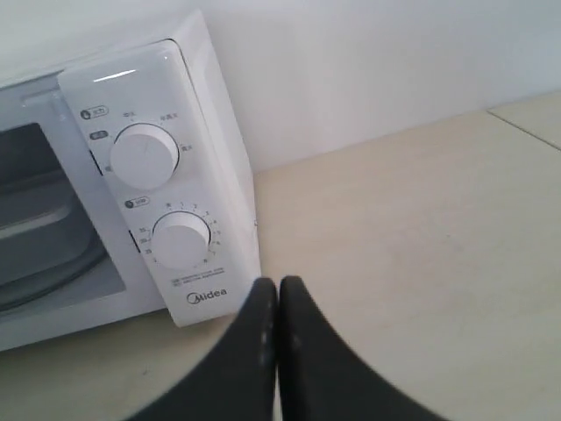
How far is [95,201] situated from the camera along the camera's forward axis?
33.8cm

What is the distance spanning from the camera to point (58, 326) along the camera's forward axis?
1.310 ft

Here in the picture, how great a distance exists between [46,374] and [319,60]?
0.508 metres

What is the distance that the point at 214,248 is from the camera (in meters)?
0.366

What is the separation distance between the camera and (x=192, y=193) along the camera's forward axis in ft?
1.118

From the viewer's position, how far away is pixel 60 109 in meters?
0.319

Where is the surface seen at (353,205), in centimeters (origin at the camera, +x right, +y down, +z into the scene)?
(9.5, 1.6, 54.9)

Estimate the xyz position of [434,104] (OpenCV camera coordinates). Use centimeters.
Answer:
(24.3, -13.8, 68.0)

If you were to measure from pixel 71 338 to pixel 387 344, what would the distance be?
0.328m

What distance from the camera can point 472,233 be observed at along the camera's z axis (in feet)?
1.464

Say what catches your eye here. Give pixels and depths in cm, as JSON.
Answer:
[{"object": "container", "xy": [35, 206], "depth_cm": 49.8}]

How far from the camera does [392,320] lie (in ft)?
1.225

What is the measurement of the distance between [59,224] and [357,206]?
1.128ft

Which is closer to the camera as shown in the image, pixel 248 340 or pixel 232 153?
pixel 248 340

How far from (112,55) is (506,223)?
0.397 metres

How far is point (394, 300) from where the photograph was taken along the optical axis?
39.3 centimetres

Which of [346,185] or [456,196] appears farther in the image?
[346,185]

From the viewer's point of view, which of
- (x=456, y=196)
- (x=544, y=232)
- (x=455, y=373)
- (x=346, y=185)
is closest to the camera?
(x=455, y=373)
